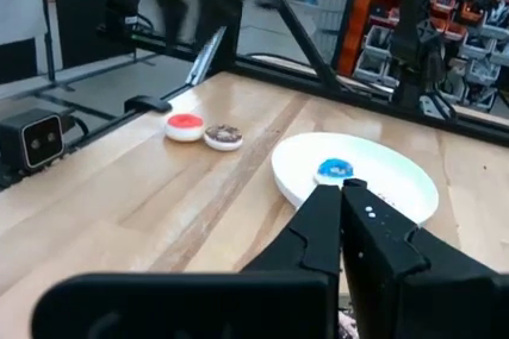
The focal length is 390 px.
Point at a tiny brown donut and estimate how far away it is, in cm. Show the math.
Pixel: (223, 136)
Edges: (203, 138), (242, 138)
Span in the image = 242 - 203 = 39 px
Actual span: about 4.9 cm
Distance = focal length * actual span / span in the image = 390 * 4.9 / 39 = 49.0 cm
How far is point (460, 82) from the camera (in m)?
2.193
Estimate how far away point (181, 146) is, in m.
0.469
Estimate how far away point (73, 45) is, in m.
2.474
